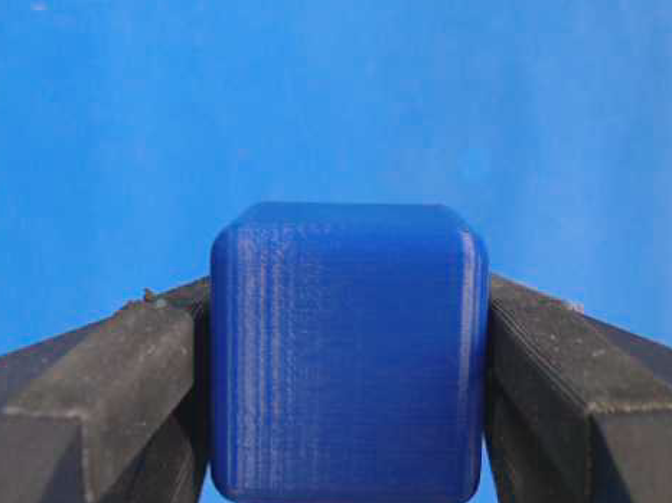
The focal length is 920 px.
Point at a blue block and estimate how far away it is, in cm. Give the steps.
Pixel: (349, 355)
Edges: (209, 353), (485, 358)
Size in pixels = sqrt((485 - 209)^2 + (358 - 353)^2) = 276 px
True size ≈ 3.9 cm
Distance = focal length * true size / size in pixels = 920 * 3.9 / 276 = 13.0 cm
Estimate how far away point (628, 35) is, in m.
0.35
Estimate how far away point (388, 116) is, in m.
0.35
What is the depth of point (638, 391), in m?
0.10
